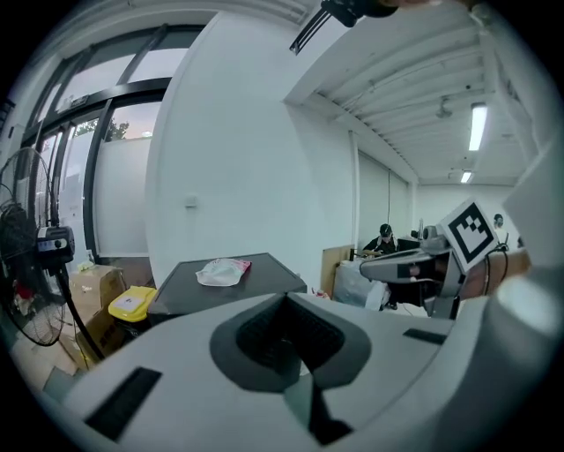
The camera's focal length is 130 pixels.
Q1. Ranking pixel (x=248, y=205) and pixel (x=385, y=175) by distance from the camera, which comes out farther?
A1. pixel (x=385, y=175)

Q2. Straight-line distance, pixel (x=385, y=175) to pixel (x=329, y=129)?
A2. 216 cm

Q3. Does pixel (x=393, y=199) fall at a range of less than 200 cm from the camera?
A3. no

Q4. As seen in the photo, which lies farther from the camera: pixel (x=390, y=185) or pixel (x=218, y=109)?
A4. pixel (x=390, y=185)

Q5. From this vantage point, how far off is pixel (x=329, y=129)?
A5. 144 cm

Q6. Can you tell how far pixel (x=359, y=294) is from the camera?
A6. 131 cm

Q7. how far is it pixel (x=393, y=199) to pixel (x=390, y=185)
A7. 38 cm

